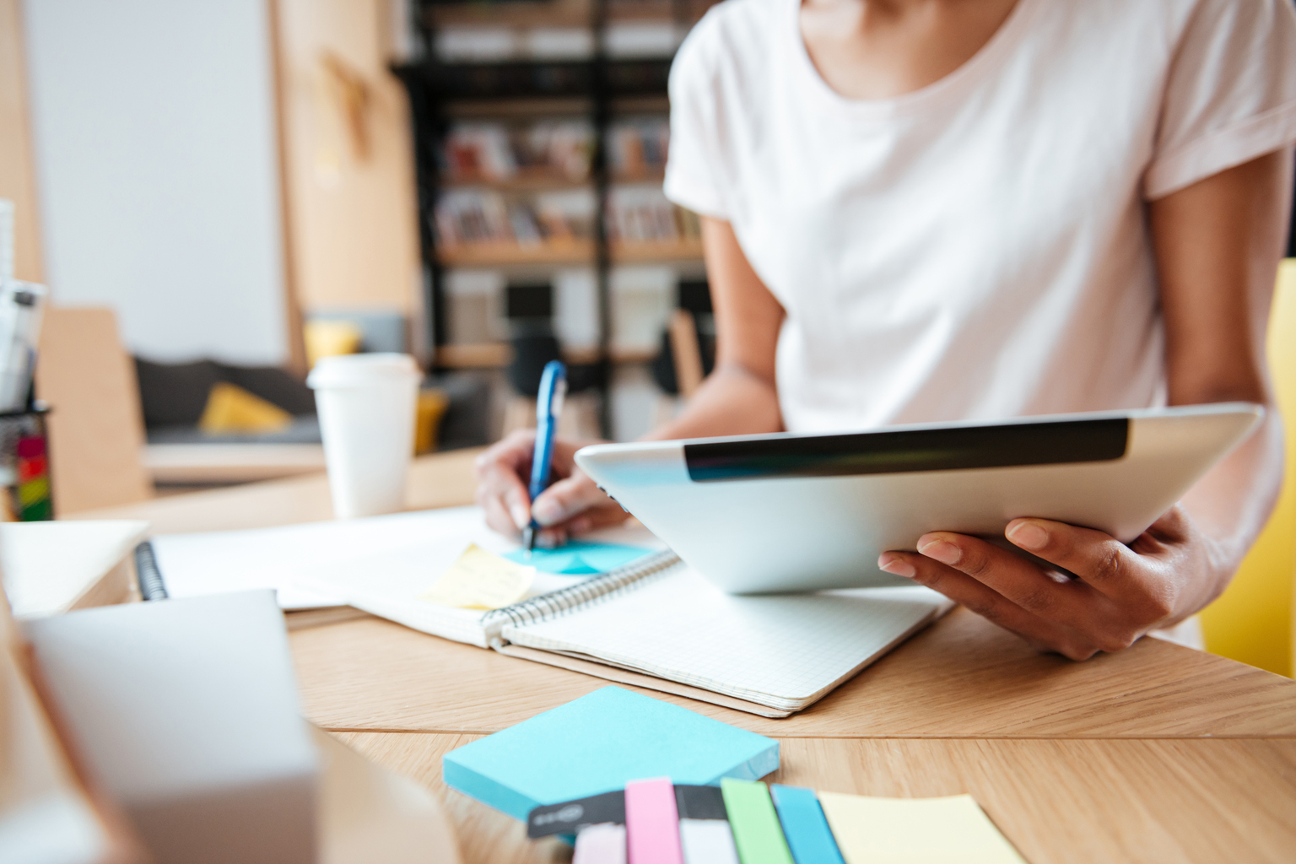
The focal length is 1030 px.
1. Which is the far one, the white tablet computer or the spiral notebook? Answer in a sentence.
Comparing the spiral notebook and the white tablet computer, the more distant object is the spiral notebook.
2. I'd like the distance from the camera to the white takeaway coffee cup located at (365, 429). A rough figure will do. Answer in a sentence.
The depth of the white takeaway coffee cup located at (365, 429) is 65 cm.
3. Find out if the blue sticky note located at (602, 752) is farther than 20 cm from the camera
yes
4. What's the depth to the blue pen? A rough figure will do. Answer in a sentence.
The scene depth at the blue pen is 53 cm.
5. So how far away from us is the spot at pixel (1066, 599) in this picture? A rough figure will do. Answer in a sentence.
The camera is separated from the spot at pixel (1066, 599) by 35 cm.
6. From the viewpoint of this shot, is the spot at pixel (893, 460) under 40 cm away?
yes
